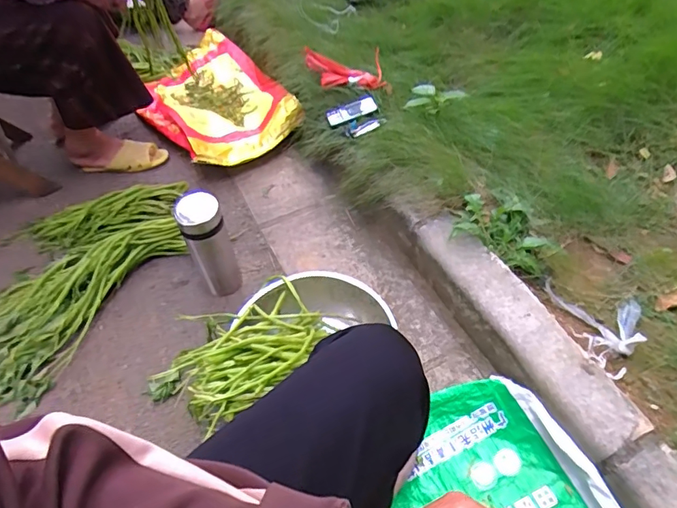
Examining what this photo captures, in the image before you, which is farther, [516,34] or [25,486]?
[516,34]

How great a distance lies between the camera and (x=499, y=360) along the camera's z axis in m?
0.852

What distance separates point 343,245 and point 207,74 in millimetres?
827

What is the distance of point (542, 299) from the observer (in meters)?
0.915

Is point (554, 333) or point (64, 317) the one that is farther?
point (64, 317)

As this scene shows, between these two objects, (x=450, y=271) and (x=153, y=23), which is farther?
(x=153, y=23)

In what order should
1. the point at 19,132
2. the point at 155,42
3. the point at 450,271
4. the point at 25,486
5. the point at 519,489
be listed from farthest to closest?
the point at 155,42, the point at 19,132, the point at 450,271, the point at 519,489, the point at 25,486

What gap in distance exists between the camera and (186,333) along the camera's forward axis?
968mm

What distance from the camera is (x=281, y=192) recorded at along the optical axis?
4.112 feet

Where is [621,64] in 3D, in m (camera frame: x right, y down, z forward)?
(0.747, -0.498, 1.258)

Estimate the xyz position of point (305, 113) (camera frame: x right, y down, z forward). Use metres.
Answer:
(-0.088, -0.372, 1.261)

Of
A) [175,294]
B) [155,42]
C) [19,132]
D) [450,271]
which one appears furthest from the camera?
[155,42]

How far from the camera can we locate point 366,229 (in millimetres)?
1168

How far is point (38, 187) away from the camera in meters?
1.245

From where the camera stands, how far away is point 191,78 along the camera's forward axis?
4.998 feet

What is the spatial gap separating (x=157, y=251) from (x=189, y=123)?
44.7 centimetres

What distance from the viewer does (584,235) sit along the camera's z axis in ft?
3.333

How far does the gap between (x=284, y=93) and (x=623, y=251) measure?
3.039ft

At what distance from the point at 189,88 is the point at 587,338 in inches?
52.07

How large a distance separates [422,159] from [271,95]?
581 mm

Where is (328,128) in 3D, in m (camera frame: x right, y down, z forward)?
(-0.026, -0.314, 1.199)

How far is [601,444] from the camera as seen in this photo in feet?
2.269

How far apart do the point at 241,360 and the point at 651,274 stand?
0.810 meters
